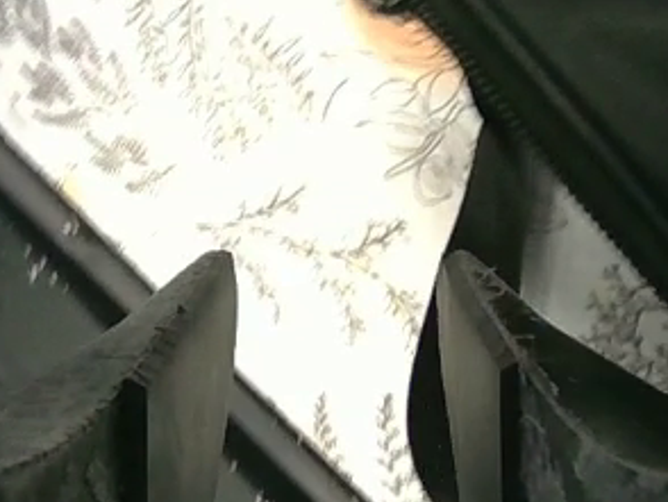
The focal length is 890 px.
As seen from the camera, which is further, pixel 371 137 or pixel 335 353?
pixel 335 353

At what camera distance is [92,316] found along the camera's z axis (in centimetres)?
27.0

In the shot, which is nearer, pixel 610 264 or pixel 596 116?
pixel 596 116

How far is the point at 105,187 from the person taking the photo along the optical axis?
9.88 inches

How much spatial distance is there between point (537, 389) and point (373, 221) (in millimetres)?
104

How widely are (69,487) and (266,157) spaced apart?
14.6cm

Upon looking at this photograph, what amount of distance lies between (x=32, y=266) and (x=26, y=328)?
2.3cm

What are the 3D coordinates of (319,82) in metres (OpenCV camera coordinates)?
(-0.003, -0.037, 0.192)

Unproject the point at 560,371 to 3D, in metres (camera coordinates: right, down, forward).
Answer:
(0.024, 0.013, 0.095)

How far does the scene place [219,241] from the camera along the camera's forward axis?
226mm

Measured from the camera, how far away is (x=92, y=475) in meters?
0.073

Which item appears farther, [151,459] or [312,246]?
[312,246]

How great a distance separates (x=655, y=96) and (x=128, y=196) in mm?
157

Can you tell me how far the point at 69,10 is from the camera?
0.243m

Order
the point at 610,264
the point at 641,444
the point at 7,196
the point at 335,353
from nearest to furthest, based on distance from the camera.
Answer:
the point at 641,444, the point at 610,264, the point at 335,353, the point at 7,196

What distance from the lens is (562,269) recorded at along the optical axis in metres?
0.167

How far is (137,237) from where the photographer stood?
247 millimetres

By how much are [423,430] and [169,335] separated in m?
0.101

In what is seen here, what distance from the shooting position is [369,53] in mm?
182

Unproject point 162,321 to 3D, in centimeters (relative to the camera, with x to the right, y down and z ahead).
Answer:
(-2.1, 0.9, 11.3)

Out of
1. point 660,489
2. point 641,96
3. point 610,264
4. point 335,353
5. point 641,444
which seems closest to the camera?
point 660,489

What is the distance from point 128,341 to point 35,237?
0.191 meters

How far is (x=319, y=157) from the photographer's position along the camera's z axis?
0.198 metres
